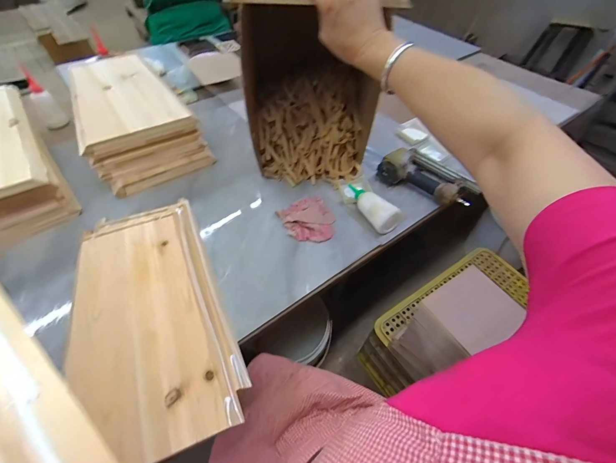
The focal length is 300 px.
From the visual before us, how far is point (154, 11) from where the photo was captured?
1267 millimetres

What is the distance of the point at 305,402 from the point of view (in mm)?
498

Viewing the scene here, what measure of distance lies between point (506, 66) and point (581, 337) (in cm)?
150.7

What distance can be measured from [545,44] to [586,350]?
261.7 centimetres

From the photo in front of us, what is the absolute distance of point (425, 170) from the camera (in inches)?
30.47

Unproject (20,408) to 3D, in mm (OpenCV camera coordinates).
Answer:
(-156, 96, 162)

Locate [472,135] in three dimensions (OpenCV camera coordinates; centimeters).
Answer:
(16.3, -9.5, 29.5)

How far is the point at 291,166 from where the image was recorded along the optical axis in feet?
2.481

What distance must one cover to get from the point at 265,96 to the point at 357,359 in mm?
954

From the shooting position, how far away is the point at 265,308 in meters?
0.558

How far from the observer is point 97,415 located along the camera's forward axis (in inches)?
15.48

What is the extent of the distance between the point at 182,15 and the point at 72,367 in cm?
140.4

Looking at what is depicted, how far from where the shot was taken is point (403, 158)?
73.6 cm

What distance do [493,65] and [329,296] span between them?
1.235 meters

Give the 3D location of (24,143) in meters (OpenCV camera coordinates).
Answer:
(-0.581, -0.181, 0.609)

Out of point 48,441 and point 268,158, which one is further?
point 268,158

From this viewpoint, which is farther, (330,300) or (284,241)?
(330,300)

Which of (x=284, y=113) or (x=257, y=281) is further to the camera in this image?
(x=284, y=113)

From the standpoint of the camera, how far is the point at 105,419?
1.294 ft

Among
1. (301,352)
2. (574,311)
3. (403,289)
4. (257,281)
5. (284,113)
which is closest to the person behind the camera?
(574,311)

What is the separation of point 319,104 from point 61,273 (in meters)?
0.688

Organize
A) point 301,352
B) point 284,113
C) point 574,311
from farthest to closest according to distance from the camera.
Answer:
point 301,352, point 284,113, point 574,311

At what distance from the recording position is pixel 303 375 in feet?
1.790
